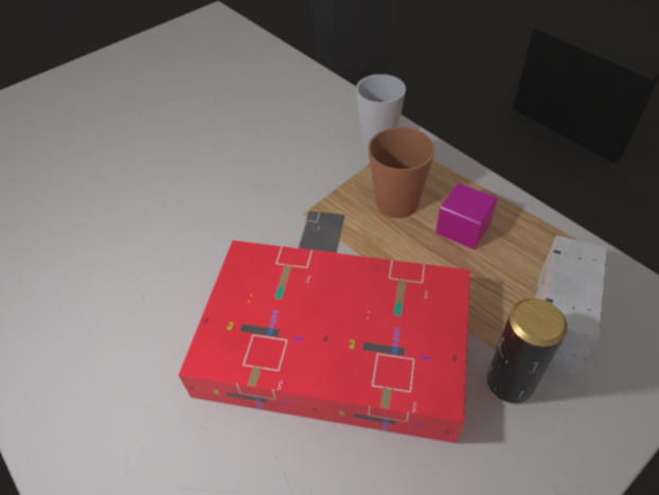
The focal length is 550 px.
1. Is distance camera to the cup located at 396,182 smaller than 100 centimetres? Return a boolean.
True
2. Work out how far the surface at 505,398 is from the camera's viewpoint. Answer in cm.
59.7
3. From the camera's point of view, is the surface at 460,180 more than 200 centimetres away? Return a boolean.
False
4. What's the depth to the card located at 322,231? Answer in cm.
77.9
5. Say the depth of the can located at 526,349. Answer in cm.
51.8
6. What's the camera's distance to the surface at 354,36? Answer in cm.
229.3
